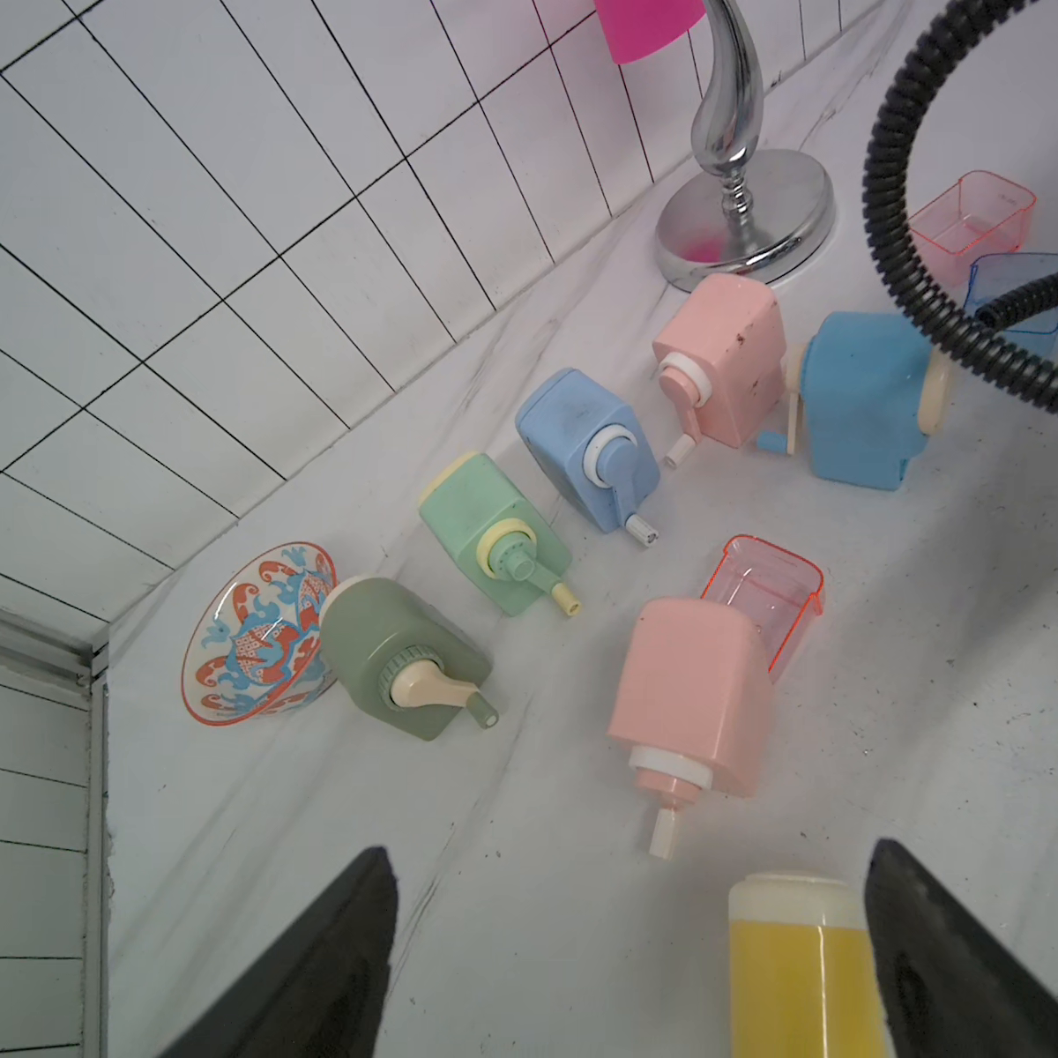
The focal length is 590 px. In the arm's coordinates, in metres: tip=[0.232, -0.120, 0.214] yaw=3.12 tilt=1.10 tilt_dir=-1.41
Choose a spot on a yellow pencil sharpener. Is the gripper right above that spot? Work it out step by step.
Yellow pencil sharpener: pixel (803, 972)
Going straight down, the gripper lands at: (732, 917)
Offset right in the picture ~ 0.020 m
Offset up in the picture ~ -0.014 m
Picture right, in the arm's axes = (cos(yaw), sin(yaw)) = (cos(3.12), sin(3.12)) = (-1.000, 0.022)
Picture up, in the arm's axes = (-sin(yaw), cos(yaw)) = (-0.022, -1.000)
Move = offset right * picture right + offset up * picture up = 0.020 * (-1.000, 0.022) + (-0.014) * (-0.022, -1.000) = (-0.020, 0.014) m
Target = tip + move = (0.232, -0.120) + (-0.020, 0.014) = (0.212, -0.106) m
Length of the move = sqrt((-0.020)**2 + 0.014**2) = 0.024 m
Lined up (within 0.02 m)? 0.024 >= 0.02, so no
